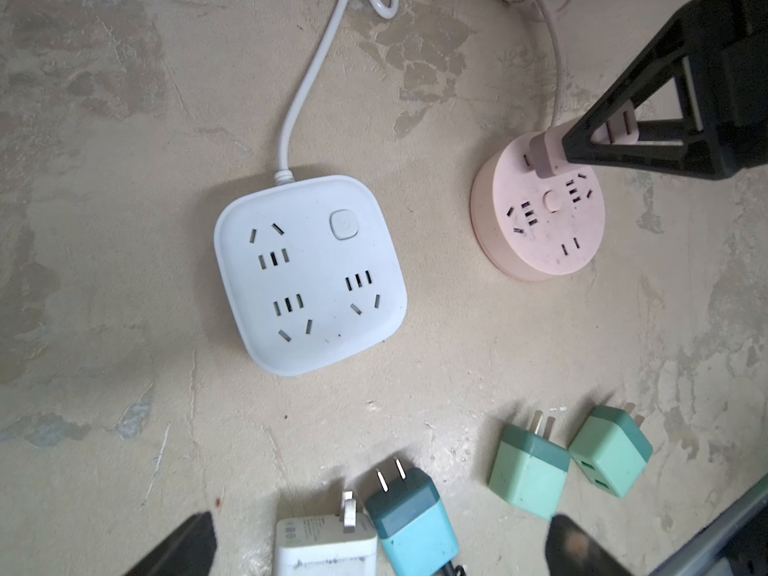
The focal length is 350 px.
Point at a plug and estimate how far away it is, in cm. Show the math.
Position in the image: (532, 463)
Opposite edges: (498, 451), (567, 473)
Apparent size = sqrt((567 - 498)^2 + (473 - 451)^2) = 72 px
Actual size ≈ 4.6 cm
Distance = focal length * actual size / apparent size = 350 * 4.6 / 72 = 22.4 cm
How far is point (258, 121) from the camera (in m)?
0.229
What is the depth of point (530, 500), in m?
0.227
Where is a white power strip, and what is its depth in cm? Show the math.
Position in the image: (325, 551)
Opposite edges: (274, 557), (376, 561)
Apparent size = sqrt((376 - 274)^2 + (561 - 557)^2) = 102 px
Actual size ≈ 5.3 cm
Distance = focal length * actual size / apparent size = 350 * 5.3 / 102 = 18.2 cm
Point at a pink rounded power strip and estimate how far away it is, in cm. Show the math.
Position in the image: (535, 220)
Opposite edges: (477, 174), (595, 251)
Apparent size = sqrt((595 - 477)^2 + (251 - 174)^2) = 141 px
Actual size ≈ 10.4 cm
Distance = focal length * actual size / apparent size = 350 * 10.4 / 141 = 25.8 cm
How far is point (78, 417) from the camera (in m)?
0.184
